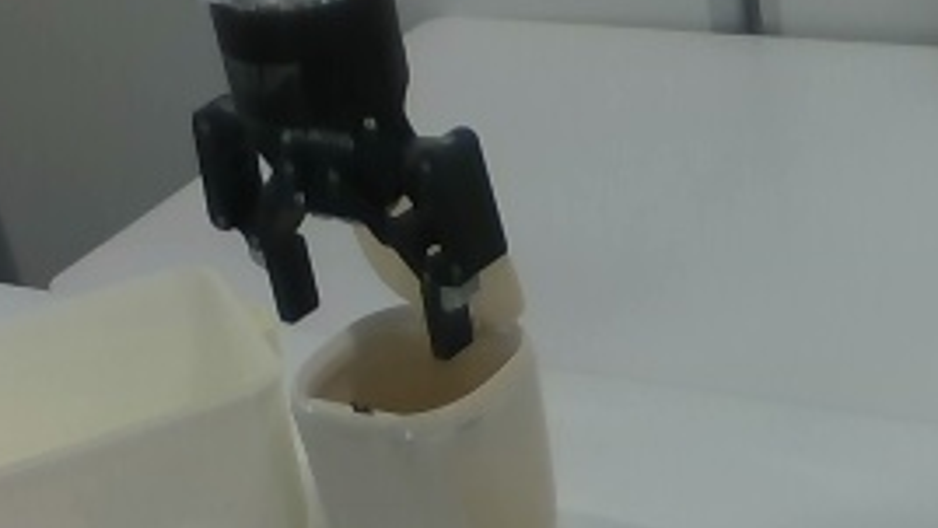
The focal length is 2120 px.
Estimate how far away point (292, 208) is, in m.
0.944
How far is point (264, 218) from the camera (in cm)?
93.9
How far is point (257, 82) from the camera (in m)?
0.865
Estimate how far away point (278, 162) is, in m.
0.910
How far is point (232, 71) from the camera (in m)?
0.872
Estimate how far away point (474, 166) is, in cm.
88.7
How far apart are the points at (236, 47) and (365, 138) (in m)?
0.063
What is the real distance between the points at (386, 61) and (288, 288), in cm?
14.1
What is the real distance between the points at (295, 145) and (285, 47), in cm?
6.6
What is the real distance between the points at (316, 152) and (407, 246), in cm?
5.6
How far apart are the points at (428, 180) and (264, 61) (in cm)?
8.1
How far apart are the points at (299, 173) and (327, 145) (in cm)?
2.0
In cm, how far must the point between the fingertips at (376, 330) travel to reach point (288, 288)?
4.7
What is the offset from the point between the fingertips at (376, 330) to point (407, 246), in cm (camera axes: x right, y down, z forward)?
2.2, -3.1, -5.9
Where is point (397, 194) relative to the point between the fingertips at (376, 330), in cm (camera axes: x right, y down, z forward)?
1.7, -5.4, -5.2
